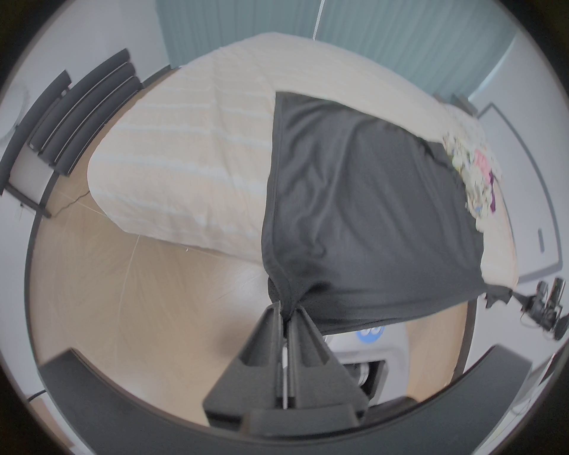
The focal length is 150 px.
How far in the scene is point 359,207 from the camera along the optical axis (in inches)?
8.44

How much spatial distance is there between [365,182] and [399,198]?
0.078 meters

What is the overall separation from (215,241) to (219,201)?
9.0 cm

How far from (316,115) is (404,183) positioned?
8.56 inches

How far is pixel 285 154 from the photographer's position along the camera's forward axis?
0.215m

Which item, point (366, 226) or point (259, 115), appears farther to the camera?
point (259, 115)

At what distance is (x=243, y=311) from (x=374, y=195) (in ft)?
1.860

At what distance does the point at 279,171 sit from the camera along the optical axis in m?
0.205

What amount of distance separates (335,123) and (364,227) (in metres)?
0.207

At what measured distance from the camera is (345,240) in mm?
192

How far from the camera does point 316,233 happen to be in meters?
0.192

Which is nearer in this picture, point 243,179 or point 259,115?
point 243,179

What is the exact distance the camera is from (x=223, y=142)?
211 mm

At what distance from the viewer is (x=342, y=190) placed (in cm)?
21.0

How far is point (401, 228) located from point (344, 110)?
0.273 metres

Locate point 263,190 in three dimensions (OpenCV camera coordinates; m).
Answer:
(-0.026, -0.049, 0.202)

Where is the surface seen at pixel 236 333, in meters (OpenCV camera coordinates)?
(-0.176, 0.401, 0.498)

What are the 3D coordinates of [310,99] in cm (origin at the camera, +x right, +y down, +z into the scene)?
(5.6, -26.8, 26.2)

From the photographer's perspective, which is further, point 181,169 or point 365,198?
point 365,198

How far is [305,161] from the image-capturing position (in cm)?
21.3

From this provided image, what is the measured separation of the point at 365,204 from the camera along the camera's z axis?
217mm

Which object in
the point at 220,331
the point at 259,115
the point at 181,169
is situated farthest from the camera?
the point at 220,331

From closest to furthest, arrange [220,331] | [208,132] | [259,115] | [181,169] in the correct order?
[181,169] < [208,132] < [259,115] < [220,331]
